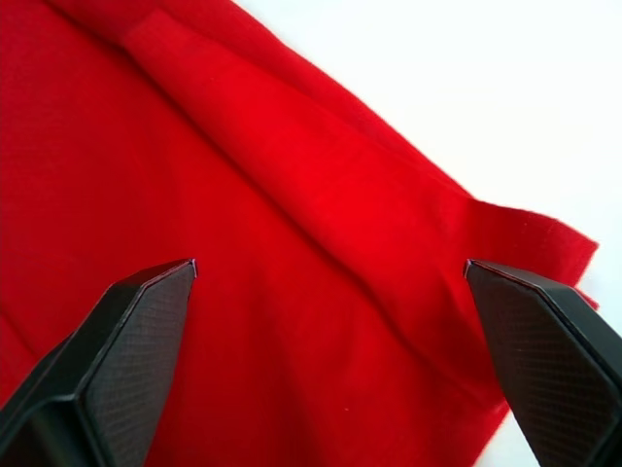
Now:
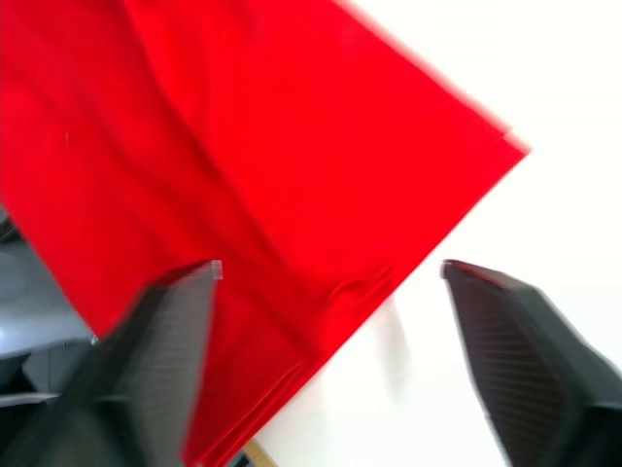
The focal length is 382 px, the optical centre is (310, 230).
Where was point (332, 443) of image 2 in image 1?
out of view
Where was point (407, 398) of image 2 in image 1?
out of view
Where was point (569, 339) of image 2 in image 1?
on the gripper
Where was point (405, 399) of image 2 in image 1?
out of view
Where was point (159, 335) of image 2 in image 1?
on the gripper
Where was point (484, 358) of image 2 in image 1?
on the gripper
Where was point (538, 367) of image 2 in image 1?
on the gripper
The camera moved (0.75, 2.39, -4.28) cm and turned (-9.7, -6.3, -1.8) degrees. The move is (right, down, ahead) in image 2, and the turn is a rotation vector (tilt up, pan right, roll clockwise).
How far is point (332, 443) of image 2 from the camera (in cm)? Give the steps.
In image 1: out of view, so can't triangulate
Estimated depth ≈ 12.8 cm
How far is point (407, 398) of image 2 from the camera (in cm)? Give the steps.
In image 1: out of view, so can't triangulate
Estimated depth ≈ 12.8 cm
